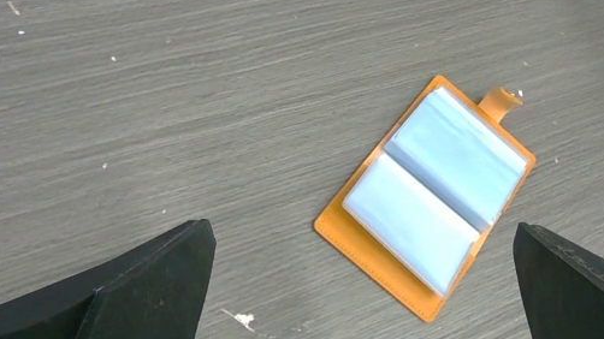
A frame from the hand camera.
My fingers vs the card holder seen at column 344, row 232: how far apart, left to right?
left 1.4 centimetres

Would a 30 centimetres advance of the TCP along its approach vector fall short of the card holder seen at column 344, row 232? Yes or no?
no

